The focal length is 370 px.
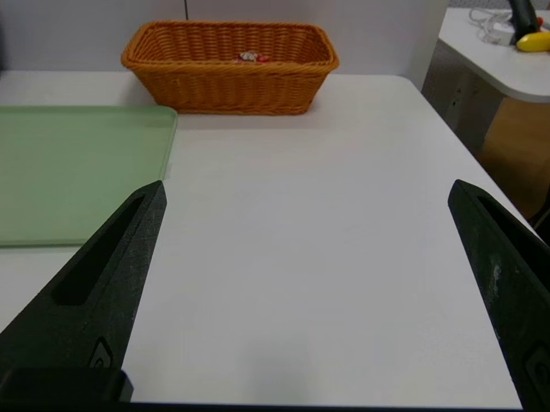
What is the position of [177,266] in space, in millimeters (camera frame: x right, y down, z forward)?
(-86, 54, 329)

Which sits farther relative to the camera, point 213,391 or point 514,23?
point 514,23

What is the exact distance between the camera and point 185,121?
20.83 inches

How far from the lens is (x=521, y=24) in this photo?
33.48 inches

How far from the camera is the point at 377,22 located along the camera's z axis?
0.632 m

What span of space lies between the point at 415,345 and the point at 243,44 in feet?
1.751

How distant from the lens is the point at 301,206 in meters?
0.398

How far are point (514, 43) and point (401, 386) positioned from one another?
3.014ft

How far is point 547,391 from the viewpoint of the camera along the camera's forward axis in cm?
7.1

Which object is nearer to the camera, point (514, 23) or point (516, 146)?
point (514, 23)

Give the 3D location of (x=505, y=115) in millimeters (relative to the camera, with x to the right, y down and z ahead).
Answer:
(1285, -504, 2067)

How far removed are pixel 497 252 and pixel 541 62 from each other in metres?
0.919

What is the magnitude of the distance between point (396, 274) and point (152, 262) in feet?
0.719

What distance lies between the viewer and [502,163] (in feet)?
5.612

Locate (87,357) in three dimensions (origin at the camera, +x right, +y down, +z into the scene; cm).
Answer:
(-3.5, 2.8, 6.8)

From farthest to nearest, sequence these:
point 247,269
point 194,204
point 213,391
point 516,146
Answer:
point 516,146, point 194,204, point 247,269, point 213,391

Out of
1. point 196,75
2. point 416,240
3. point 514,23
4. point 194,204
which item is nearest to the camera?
point 416,240

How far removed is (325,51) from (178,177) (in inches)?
11.31

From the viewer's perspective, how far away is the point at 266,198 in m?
0.406

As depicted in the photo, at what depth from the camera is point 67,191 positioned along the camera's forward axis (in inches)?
15.66

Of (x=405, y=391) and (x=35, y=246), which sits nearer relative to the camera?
(x=405, y=391)

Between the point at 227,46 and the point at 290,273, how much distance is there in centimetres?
45.0

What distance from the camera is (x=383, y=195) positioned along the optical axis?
0.418m
